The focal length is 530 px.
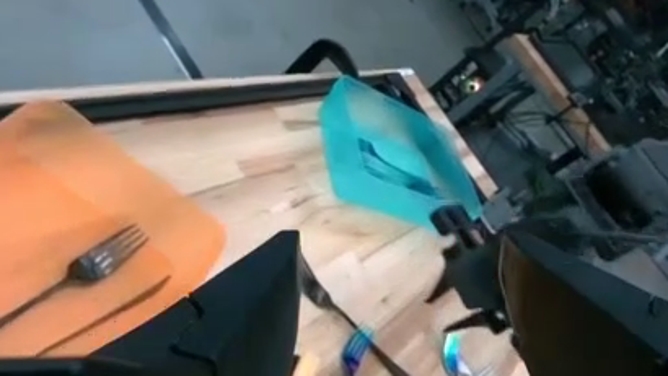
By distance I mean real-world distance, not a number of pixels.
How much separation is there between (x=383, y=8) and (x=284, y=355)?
363.6cm

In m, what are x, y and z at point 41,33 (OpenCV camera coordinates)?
(-0.867, -0.461, 1.568)

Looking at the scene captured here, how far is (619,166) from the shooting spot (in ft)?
1.50

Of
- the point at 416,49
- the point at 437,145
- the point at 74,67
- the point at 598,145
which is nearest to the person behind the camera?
the point at 437,145

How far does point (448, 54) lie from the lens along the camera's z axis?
3.87m

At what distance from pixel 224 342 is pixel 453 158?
0.83m

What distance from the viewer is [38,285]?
388 millimetres

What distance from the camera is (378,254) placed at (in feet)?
2.20

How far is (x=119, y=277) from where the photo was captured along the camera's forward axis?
430mm

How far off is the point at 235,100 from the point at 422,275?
1.093 feet

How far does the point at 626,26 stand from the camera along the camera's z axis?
376.8 cm

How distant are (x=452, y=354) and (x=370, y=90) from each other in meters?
0.38

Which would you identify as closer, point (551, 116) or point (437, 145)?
point (437, 145)

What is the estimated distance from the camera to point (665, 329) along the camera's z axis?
65 mm

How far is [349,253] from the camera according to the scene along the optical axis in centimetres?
63.6

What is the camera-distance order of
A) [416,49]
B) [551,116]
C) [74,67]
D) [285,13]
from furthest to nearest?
[416,49] > [285,13] > [551,116] > [74,67]

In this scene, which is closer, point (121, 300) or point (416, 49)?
point (121, 300)

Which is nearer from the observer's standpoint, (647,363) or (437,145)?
(647,363)

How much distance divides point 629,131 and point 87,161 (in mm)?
2154

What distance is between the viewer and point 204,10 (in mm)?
2169

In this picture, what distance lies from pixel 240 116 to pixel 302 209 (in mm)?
136

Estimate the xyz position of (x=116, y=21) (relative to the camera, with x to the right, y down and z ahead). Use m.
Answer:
(-0.742, -0.569, 1.799)

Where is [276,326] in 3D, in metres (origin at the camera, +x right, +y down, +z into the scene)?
(-0.009, 0.021, 0.082)
